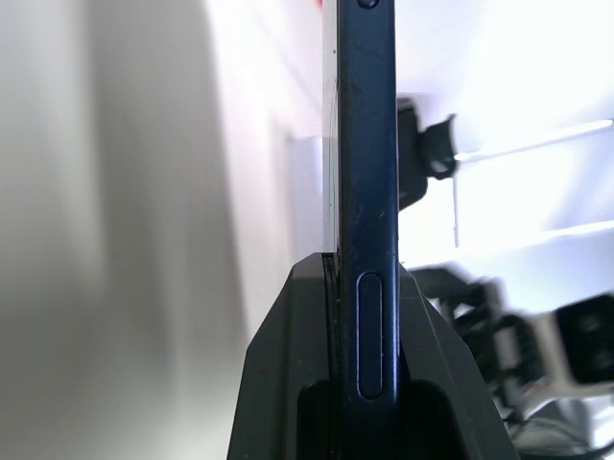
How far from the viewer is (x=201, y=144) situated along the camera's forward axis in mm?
191

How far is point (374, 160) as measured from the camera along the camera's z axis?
6.0 cm

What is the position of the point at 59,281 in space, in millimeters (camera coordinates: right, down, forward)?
(-68, 14, 102)

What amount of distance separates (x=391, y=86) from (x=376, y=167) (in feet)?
0.044

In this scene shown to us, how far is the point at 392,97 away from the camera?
0.061m

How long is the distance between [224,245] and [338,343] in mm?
138

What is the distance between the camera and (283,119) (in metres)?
0.315

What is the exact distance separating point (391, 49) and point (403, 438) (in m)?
0.063

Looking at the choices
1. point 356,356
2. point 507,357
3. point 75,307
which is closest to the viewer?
point 356,356

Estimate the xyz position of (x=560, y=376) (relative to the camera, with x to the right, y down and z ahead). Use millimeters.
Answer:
(132, 76, 194)

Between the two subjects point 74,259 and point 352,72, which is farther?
point 74,259

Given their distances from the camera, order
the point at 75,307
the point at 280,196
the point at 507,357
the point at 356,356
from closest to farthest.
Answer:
the point at 356,356 → the point at 75,307 → the point at 507,357 → the point at 280,196

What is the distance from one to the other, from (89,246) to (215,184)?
8.8 centimetres

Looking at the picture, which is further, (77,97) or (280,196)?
(280,196)

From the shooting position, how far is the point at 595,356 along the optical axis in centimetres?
19.4

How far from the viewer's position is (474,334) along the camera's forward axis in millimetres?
205

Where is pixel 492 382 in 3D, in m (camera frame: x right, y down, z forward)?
(0.098, 0.080, 0.197)

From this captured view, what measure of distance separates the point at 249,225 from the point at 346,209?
167 millimetres

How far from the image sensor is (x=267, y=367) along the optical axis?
2.52 inches

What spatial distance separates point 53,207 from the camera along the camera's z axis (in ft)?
0.347

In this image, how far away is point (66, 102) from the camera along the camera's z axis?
0.117 meters

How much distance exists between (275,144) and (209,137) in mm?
96

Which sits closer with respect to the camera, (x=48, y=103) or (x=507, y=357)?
(x=48, y=103)
